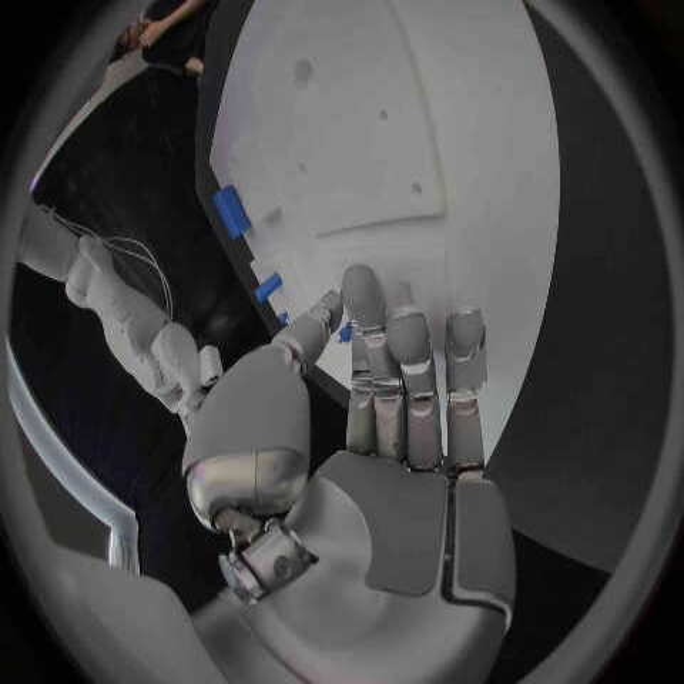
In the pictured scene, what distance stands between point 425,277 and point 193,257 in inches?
42.25

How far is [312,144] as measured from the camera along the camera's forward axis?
0.329ft

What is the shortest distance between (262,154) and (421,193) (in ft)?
0.495

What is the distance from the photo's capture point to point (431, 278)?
105mm

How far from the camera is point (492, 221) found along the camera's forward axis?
0.226 feet

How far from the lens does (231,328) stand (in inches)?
40.04

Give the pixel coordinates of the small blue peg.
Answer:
[342, 332]

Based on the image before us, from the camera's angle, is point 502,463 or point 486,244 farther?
point 502,463

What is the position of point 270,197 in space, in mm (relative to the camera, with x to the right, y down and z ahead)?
(-77, -118, 167)

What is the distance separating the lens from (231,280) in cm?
91.8

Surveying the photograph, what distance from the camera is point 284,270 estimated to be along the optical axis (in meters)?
0.217

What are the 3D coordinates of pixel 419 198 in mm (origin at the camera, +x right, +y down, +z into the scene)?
(36, -56, 80)

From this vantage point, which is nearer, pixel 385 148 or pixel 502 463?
pixel 385 148

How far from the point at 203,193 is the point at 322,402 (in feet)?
2.535

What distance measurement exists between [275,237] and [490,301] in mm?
221

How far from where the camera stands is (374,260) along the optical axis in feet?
0.420

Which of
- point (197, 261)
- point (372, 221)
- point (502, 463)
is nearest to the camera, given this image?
point (372, 221)

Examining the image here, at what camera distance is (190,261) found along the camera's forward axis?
74.4 centimetres
